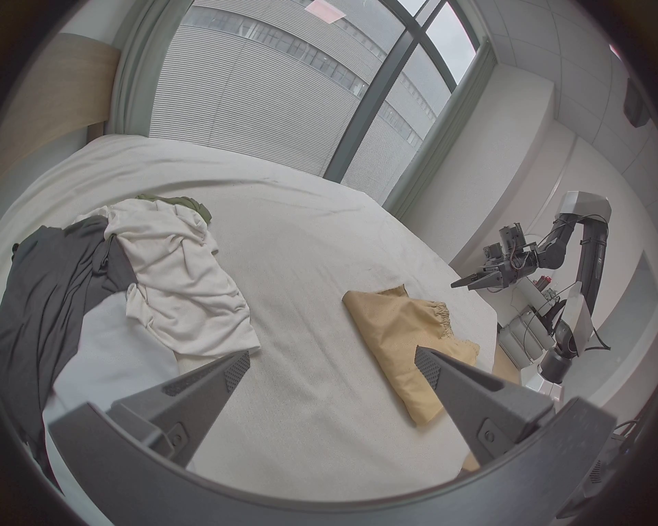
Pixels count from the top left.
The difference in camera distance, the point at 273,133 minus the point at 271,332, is 77.1 cm.
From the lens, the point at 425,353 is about 7.8 cm away.
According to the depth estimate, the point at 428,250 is 101.1 cm from the camera.
